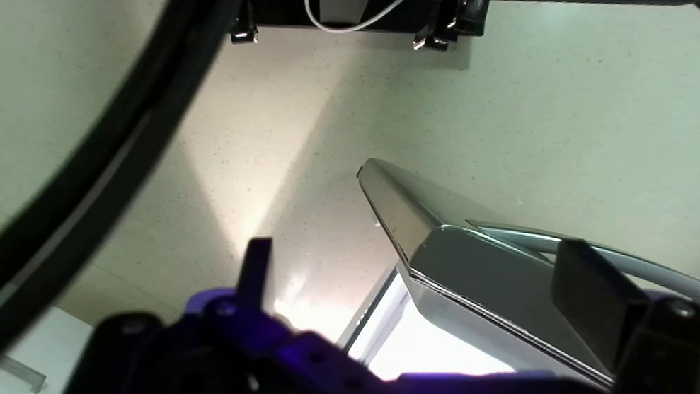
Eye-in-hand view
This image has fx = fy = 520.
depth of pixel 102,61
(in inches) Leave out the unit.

43.0

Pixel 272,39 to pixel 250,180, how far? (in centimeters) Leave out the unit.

31.3

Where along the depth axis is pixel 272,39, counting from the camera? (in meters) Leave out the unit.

1.108

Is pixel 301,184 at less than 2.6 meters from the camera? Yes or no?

Yes.

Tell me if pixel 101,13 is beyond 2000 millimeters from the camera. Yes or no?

No.

